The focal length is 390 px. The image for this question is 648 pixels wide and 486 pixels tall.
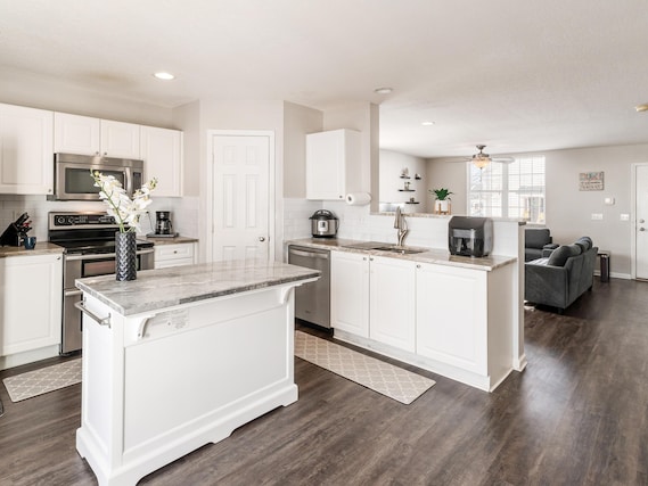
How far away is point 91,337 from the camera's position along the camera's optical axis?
201 cm

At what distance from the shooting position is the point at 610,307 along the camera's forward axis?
16.9ft

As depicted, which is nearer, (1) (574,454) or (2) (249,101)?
(1) (574,454)

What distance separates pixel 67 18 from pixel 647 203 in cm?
857

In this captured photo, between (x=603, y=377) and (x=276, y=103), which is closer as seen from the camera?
(x=603, y=377)

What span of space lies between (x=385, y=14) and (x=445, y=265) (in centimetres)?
176

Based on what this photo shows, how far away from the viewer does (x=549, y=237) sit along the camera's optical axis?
755cm

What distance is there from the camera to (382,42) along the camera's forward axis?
278cm

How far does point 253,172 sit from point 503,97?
2794mm

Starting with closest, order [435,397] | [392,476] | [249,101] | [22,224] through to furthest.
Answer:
[392,476], [435,397], [22,224], [249,101]

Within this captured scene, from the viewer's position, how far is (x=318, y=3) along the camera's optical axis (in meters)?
2.26

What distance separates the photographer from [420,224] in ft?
12.7

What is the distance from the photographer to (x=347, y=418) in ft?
8.15

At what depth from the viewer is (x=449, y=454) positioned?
2.12 m

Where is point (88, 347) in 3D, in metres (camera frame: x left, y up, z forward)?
(1.23, -0.55, 2.06)

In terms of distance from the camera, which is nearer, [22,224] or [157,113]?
[22,224]

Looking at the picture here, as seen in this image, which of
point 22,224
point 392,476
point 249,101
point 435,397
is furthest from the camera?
point 249,101

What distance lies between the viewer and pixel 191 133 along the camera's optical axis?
4.33m

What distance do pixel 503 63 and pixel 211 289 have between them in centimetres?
288

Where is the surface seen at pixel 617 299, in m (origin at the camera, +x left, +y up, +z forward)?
(-4.20, -0.82, 5.59)

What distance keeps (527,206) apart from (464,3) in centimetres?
713

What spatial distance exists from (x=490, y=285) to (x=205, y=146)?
10.2 ft

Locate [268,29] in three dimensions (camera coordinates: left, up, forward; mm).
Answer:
(366, 1408, 2587)
